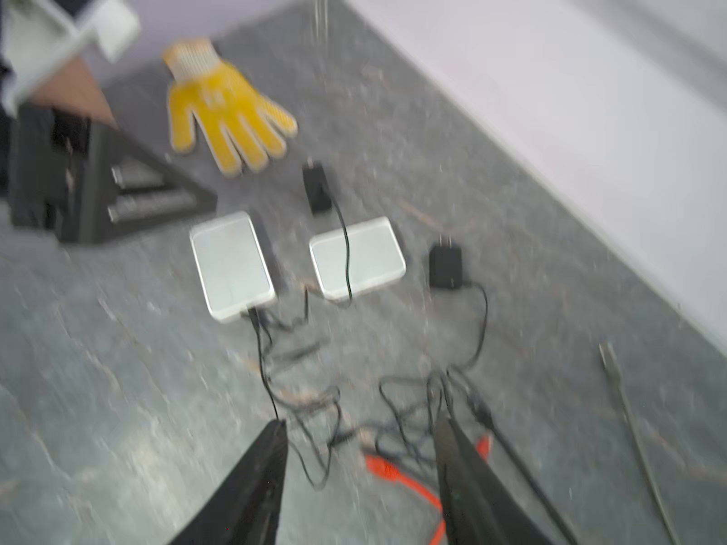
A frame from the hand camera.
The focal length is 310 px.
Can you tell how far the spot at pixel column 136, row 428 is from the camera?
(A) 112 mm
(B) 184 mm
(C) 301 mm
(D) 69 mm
(C) 301 mm
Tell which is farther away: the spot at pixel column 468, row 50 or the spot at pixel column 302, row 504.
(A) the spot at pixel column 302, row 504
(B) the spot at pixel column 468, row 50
(B) the spot at pixel column 468, row 50
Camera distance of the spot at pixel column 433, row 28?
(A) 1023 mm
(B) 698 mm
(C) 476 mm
(C) 476 mm
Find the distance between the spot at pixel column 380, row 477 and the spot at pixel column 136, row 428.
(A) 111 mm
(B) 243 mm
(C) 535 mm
(B) 243 mm
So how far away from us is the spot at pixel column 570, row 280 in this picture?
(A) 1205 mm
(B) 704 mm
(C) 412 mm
(C) 412 mm
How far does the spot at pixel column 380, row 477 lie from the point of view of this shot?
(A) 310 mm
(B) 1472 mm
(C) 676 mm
(A) 310 mm
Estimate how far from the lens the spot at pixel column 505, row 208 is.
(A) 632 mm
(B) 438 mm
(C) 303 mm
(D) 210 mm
(B) 438 mm
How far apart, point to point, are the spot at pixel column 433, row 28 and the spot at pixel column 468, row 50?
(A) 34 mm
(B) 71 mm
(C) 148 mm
(B) 71 mm
